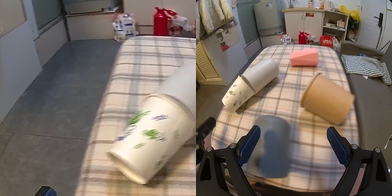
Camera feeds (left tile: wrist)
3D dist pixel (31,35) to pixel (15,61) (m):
0.3
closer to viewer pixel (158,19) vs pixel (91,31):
pixel (158,19)
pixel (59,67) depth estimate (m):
1.6
